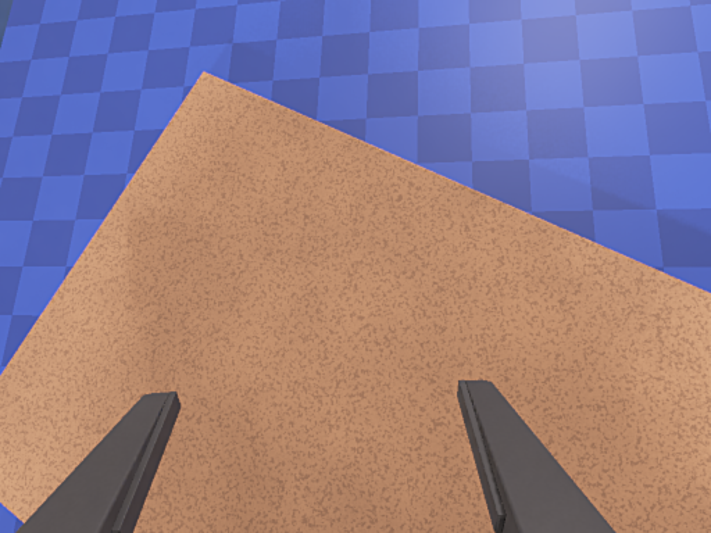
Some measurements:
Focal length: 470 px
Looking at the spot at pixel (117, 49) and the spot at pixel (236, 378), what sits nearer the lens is the spot at pixel (236, 378).
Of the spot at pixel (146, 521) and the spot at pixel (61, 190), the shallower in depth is the spot at pixel (146, 521).
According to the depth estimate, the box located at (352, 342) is 16 centimetres from the camera.
